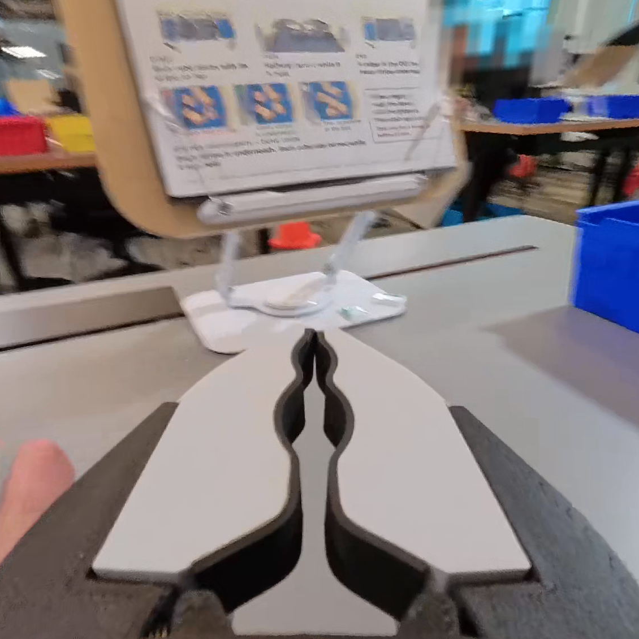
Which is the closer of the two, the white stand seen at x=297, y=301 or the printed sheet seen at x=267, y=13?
printed sheet
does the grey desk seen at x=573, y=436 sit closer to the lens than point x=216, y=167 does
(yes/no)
Yes.
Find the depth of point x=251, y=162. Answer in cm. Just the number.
38.2
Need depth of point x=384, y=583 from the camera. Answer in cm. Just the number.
6.7
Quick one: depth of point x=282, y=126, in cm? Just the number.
39.6
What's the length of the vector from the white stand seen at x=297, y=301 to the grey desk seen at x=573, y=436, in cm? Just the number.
30.7
